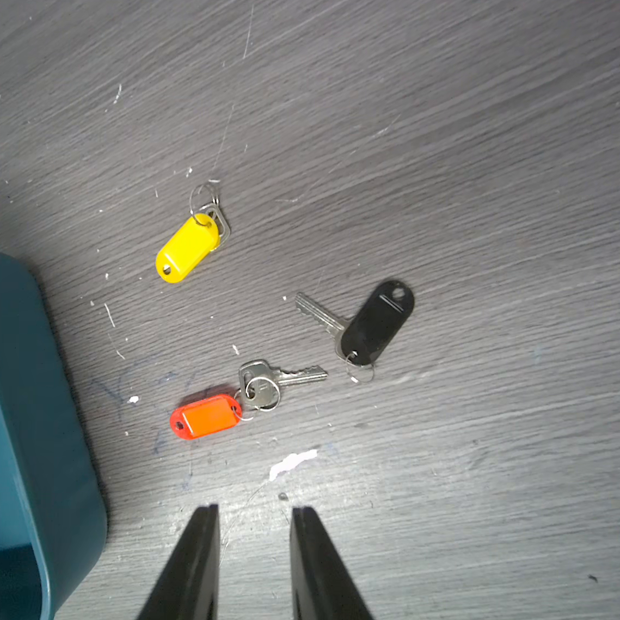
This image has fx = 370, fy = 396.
If you subtract the horizontal image position of the yellow-tag key located at 202,234 from that of the black-tagged key located at 373,327, measured from the left edge, is the result positive?

Yes.

If someone who confuses left with right were asked to point at the object on the right here, which would they point at, the yellow-tag key located at 202,234 or the black-tagged key located at 373,327?

The yellow-tag key.

